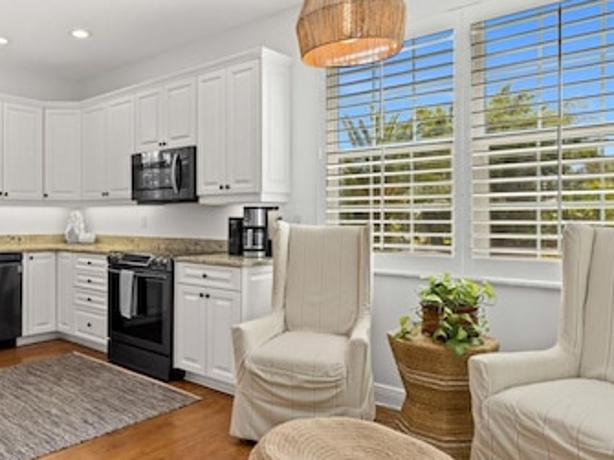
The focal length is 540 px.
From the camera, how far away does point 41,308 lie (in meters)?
4.69

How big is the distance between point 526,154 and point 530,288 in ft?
2.34

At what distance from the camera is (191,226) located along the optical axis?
4.66m

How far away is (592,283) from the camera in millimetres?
2670

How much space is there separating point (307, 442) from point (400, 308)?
5.43 ft

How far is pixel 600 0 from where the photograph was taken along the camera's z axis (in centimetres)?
299

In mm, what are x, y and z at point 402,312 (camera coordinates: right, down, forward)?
(556, 512, 3529)

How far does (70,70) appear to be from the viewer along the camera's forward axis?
5.35 meters

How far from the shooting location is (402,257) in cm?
356

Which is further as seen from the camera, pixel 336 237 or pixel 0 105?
pixel 0 105

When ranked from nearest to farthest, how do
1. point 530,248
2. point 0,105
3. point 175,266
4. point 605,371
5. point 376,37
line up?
point 376,37, point 605,371, point 530,248, point 175,266, point 0,105

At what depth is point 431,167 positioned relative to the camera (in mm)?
3477

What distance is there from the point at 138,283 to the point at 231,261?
2.93 ft

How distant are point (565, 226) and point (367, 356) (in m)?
1.08

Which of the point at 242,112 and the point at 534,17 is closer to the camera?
the point at 534,17

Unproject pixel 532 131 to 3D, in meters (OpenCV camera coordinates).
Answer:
(1.15, -0.53, 3.15)

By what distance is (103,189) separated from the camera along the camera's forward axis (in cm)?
490

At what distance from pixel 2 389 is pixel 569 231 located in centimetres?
348

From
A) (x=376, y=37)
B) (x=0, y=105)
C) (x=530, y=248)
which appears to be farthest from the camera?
(x=0, y=105)

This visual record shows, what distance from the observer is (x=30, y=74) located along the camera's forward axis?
5.24 metres

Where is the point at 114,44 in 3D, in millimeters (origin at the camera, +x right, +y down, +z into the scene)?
(-1753, -1690, 4629)

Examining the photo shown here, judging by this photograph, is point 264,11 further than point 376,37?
Yes

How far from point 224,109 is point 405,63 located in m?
1.29
